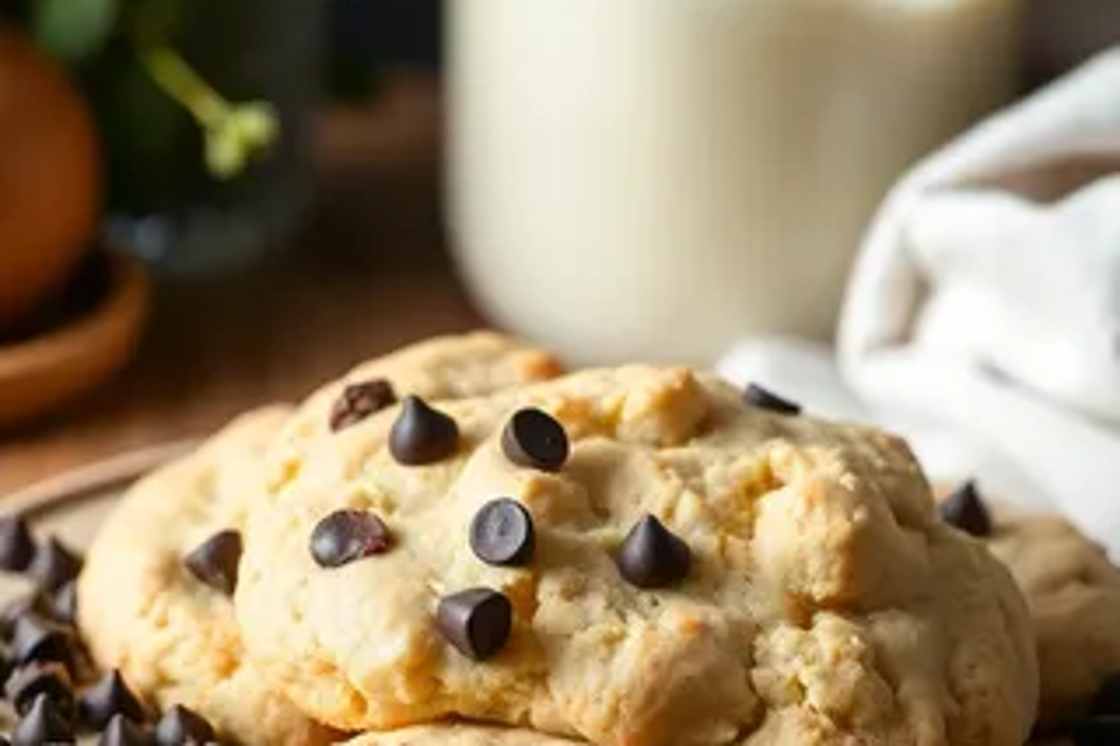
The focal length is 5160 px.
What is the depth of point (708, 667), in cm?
71.7
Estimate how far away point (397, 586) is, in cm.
72.2
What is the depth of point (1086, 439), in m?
0.827
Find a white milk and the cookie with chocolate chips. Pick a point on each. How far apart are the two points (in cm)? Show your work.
White milk: pixel (708, 50), depth ≈ 87.5 cm
Cookie with chocolate chips: pixel (656, 597), depth ≈ 72.5 cm
Gap across the image ≈ 8.2 cm
Depth gap = 87.5 - 72.5 = 15.0 cm
Straight-line distance = √(gap across the image² + depth gap²) = √(8.2² + 15.0²) = 17.1 cm
